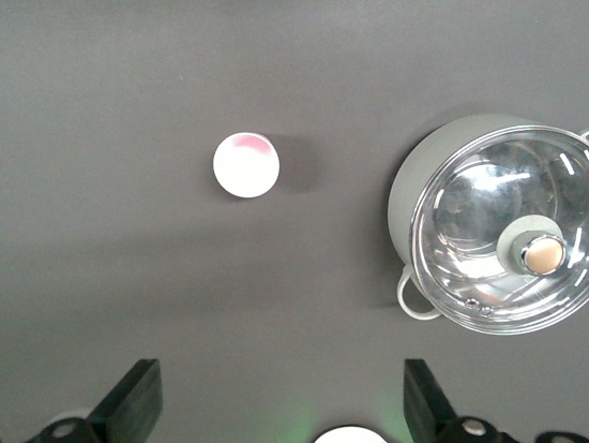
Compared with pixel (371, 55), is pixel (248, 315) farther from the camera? yes
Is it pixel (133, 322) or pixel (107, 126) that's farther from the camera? pixel (133, 322)
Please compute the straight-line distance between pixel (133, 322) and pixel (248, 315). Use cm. 17.9 centimetres
